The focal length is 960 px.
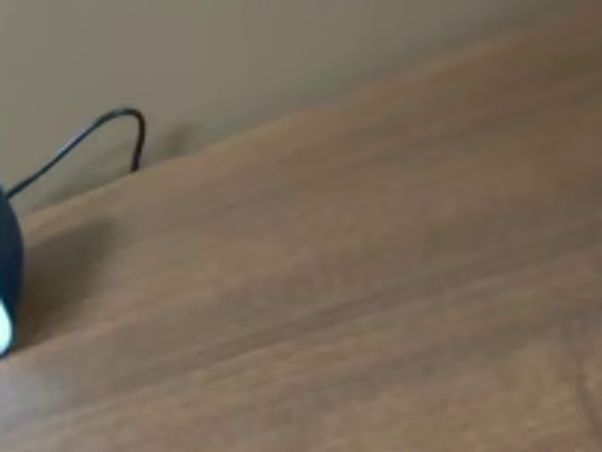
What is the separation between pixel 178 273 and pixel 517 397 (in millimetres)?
216

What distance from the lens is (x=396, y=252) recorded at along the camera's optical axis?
454 mm

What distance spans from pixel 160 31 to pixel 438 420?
356 millimetres

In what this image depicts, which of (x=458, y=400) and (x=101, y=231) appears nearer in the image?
(x=458, y=400)

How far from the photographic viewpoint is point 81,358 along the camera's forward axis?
476 millimetres

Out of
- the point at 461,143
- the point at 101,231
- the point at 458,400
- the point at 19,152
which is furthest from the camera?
the point at 19,152

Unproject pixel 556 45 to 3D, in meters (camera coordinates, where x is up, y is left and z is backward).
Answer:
(0.104, -0.145, -0.566)

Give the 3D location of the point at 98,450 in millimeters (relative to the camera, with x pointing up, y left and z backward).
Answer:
(-96, 88, -411)

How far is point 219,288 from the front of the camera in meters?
0.486

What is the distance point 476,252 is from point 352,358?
7.6 centimetres

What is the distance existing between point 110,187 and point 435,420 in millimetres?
341

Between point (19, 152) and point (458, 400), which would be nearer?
point (458, 400)

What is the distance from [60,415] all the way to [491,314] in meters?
0.200

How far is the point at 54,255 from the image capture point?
583mm

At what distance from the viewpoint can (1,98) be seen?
0.629 meters

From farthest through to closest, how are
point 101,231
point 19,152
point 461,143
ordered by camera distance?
1. point 19,152
2. point 101,231
3. point 461,143

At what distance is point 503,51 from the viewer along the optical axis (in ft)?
1.919

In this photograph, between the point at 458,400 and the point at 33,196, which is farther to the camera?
the point at 33,196

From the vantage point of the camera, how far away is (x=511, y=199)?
0.455 m

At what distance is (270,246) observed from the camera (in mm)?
500

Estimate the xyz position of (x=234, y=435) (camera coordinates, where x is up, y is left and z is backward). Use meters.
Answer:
(-0.083, 0.028, -0.388)

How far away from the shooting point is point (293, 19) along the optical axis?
62.3 centimetres

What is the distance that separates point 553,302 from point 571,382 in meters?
0.044
